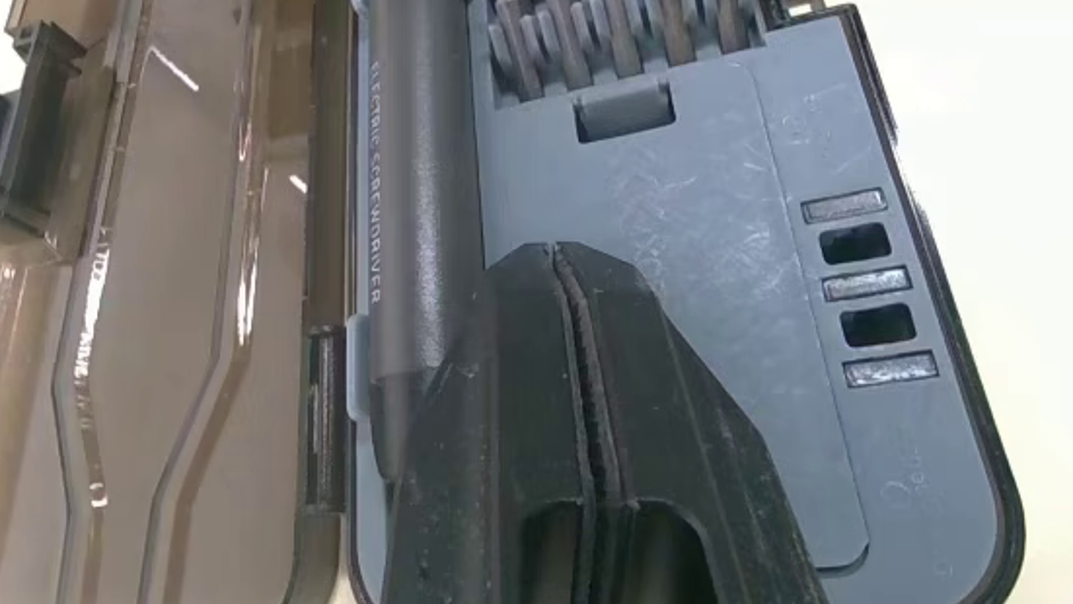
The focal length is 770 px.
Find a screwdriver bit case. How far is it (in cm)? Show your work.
Position in the image: (733, 168)
Edge pixels: (485, 258), (892, 123)
Size in pixels = √((892 − 485)² + (258 − 123)²) = 429 px
Real size ≈ 5.6 cm
Distance = focal length × real size ÷ size in pixels = 770 × 5.6 ÷ 429 = 10.1 cm
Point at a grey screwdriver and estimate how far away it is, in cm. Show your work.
Position in the image: (425, 244)
Edge pixels: (370, 112), (472, 112)
Size in pixels = 472 − 370 = 102 px
Real size ≈ 1.5 cm
Distance = focal length × real size ÷ size in pixels = 770 × 1.5 ÷ 102 = 11.3 cm
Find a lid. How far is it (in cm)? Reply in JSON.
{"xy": [110, 488], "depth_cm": 13.6}
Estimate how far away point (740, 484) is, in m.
0.060
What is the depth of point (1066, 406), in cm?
9.4
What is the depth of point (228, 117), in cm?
15.9
